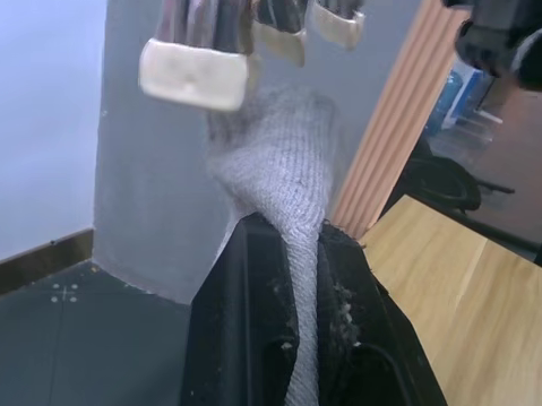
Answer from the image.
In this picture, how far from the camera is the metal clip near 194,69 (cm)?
Approx. 10 cm
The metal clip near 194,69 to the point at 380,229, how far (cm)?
Approx. 33 cm
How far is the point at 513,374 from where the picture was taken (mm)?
Approx. 310 mm
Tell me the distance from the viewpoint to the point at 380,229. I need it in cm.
Approx. 41 cm
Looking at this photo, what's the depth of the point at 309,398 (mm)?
Approx. 67 mm
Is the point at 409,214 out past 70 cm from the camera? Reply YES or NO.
NO
